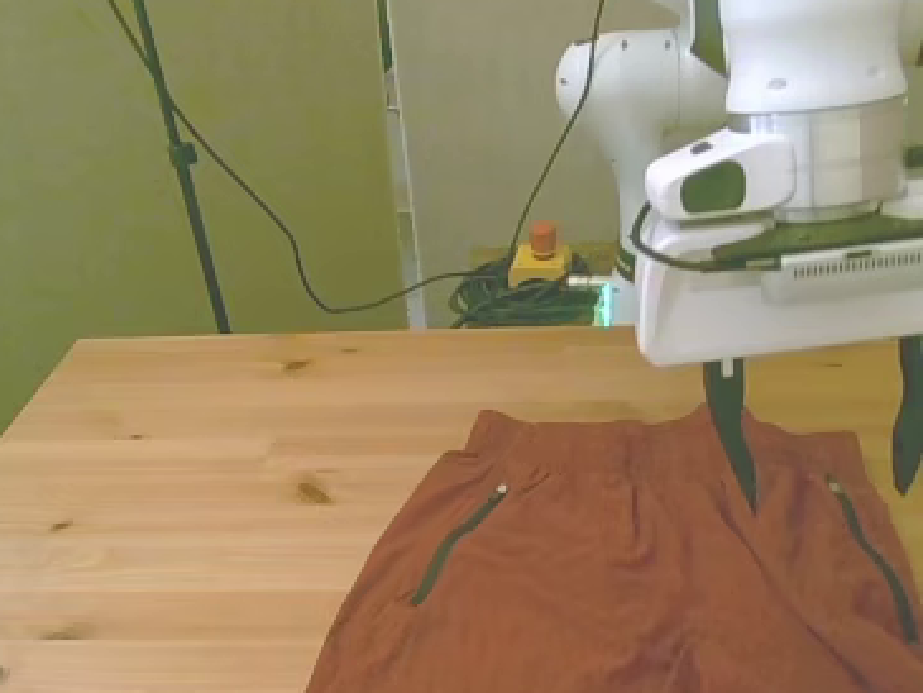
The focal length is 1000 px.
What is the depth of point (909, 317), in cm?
50.9
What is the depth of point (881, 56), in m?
0.451
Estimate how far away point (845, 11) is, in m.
0.434
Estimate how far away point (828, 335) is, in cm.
51.4
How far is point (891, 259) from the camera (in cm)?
50.2
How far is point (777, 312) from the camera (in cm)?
51.0
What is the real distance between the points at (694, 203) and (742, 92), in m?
0.055
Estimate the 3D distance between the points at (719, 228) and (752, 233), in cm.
1.6
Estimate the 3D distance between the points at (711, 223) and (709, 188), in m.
0.017
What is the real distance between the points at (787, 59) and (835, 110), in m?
0.036
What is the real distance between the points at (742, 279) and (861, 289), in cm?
6.0
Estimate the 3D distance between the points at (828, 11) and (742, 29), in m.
0.039
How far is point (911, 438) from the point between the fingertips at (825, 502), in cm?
6.0
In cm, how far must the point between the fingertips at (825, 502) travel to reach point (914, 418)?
6.9
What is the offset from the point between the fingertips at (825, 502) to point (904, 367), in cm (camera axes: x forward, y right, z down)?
-4.2, 2.9, -7.5
